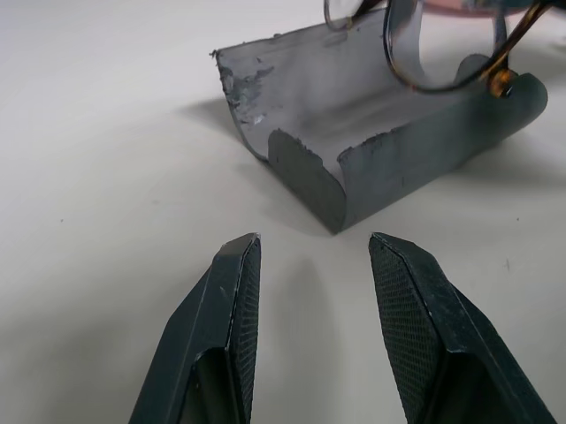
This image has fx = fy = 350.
Relative to the camera, the spot at pixel column 441, row 399 sits at a depth of 2.6 inches.
The camera depth at the spot at pixel column 41, row 401 is 3.9 inches.
Of the spot at pixel column 3, row 291 and the spot at pixel column 302, row 73, the camera is closer to the spot at pixel column 3, row 291.
The range from the camera to the spot at pixel column 452, row 154 is 6.4 inches.
From the viewpoint of this photo, the spot at pixel column 386, row 142 is 5.3 inches away.
